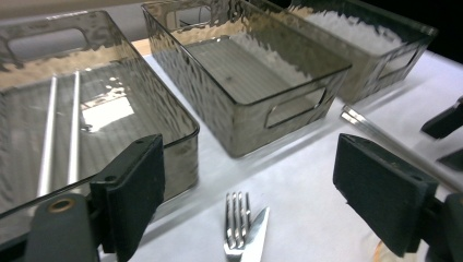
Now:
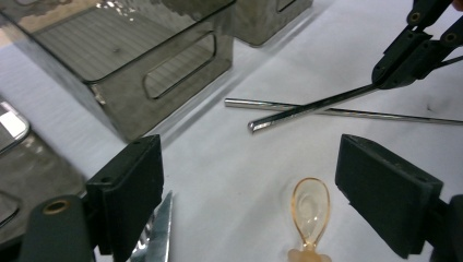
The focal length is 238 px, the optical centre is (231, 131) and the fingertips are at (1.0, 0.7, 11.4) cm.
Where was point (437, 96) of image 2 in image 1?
out of view
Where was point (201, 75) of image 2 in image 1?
[302, 118]
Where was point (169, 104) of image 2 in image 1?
[272, 134]
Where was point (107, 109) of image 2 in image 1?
[236, 127]
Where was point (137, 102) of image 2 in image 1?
[255, 126]
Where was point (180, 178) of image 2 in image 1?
[273, 199]
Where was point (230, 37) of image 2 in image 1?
[335, 93]
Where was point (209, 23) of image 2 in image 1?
[327, 80]
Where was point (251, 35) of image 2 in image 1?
[347, 93]
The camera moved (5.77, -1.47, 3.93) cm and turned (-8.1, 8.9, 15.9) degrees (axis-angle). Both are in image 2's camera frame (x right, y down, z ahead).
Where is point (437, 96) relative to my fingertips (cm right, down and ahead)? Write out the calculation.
Same point in image 1: out of view, so can't triangulate
Depth by eye ≈ 25.1 cm
Right of the camera ≈ 22.0 cm
Down from the camera ≈ -3.7 cm
Offset = (right, down, depth) − fingertips = (22.0, -3.7, 25.1) − (1.0, 0.7, 11.4) = (21.0, -4.4, 13.7) cm
Is that point where the fingertips would close? no
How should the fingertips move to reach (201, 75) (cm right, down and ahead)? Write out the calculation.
Same point in image 1: (302, 118)
Lens distortion: small
Corrected for the turn = (302, 118) rotated by (8.1, -8.9, -15.9) degrees = (254, 71)
Parallax in x = 254 − 201 = 53 px
Pixels from centre = 254 − 231 = 23 px
Depth = (focal length × move right − pixels from centre × move ahead) ÷ parallax = (238 × 5.77 − 23 × 3.93) ÷ 53 = (1373.26 − 90.39) ÷ 53 = 1282.87 ÷ 53 = 24.2 cm
Right of the camera = (x − centre x) × depth ÷ focal length = (201 − 231) × 24.2 ÷ 238 = -3.1 cm
Down from the camera = (y − centre y) × depth ÷ focal length = (75 − 131) × 24.2 ÷ 238 = -5.7 cm
Offset = (right, down, depth) − fingertips = (-3.1, -5.7, 24.2) − (1.0, 0.7, 11.4) = (-4.1, -6.4, 12.8) cm
Is that point where the fingertips would close? no
